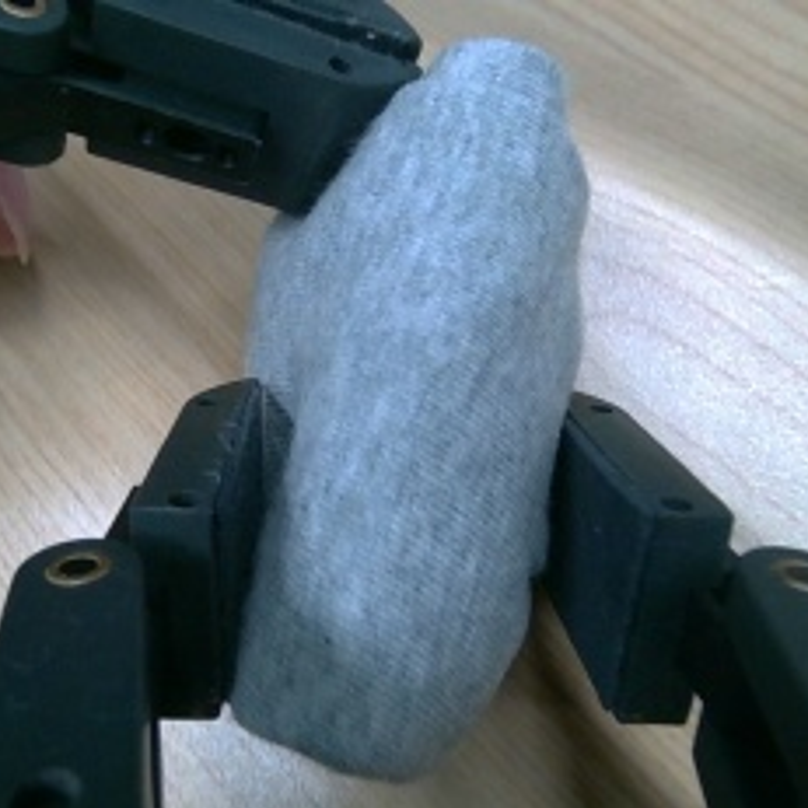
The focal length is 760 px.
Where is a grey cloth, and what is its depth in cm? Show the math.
Pixel: (414, 341)
Edges: (393, 778), (428, 76)
Apparent span = √((428 − 393)² + (778 − 76)²) = 703 px
Real span ≈ 7.2 cm
Distance = focal length × real span / apparent span = 760 × 7.2 / 703 = 7.8 cm
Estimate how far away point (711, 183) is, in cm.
12.0
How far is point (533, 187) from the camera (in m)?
0.08
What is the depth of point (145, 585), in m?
0.06
